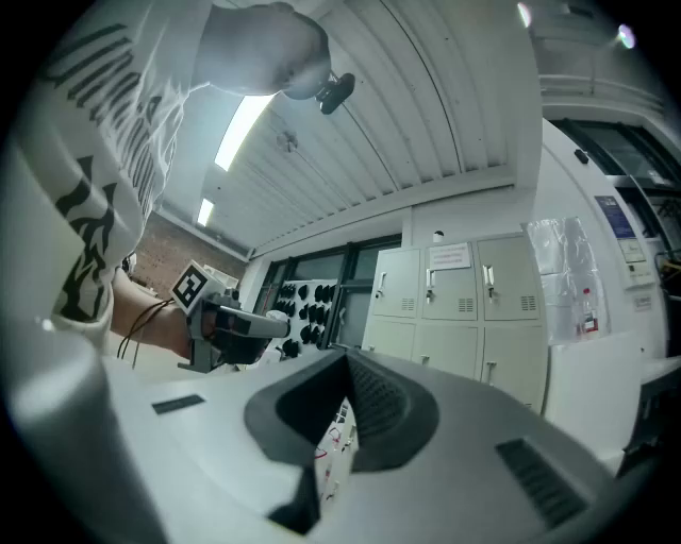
### Are the camera and the lockers more than 100 centimetres apart? (yes/no)
No.

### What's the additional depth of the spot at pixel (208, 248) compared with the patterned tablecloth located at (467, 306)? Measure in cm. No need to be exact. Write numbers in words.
Patterned tablecloth not found.

